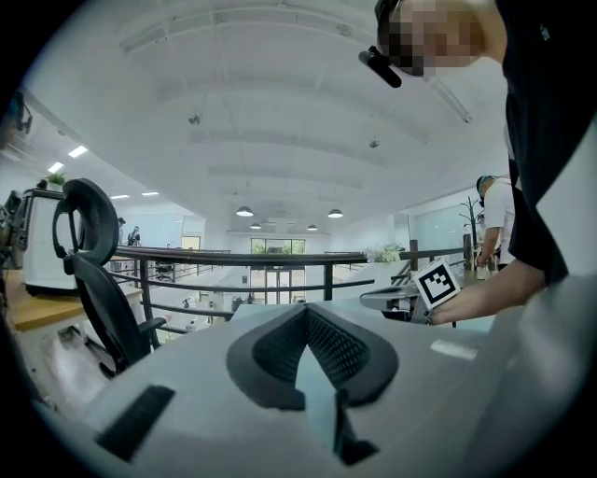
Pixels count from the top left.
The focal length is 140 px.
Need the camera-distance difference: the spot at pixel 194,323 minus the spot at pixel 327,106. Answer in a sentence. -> Along the optical axis, the spot at pixel 194,323 lies beyond the spot at pixel 327,106 by 4.6 feet.
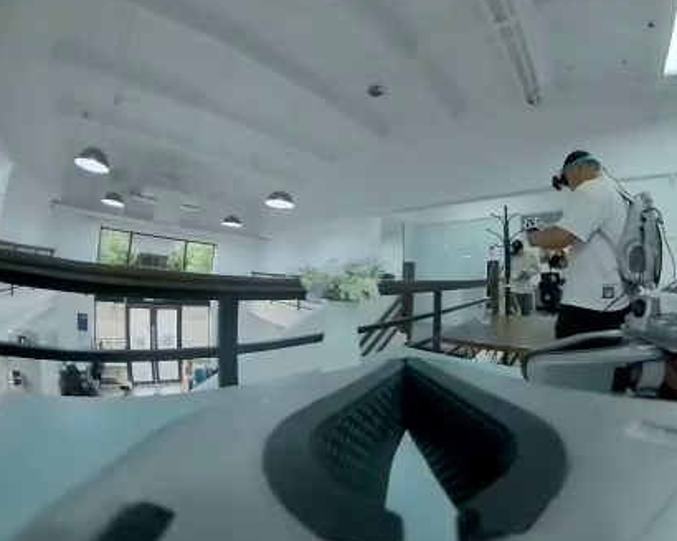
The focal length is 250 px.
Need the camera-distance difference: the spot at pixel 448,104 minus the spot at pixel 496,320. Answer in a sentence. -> Along the optical axis, the spot at pixel 448,104 lies beyond the spot at pixel 496,320 by 4.0 feet.
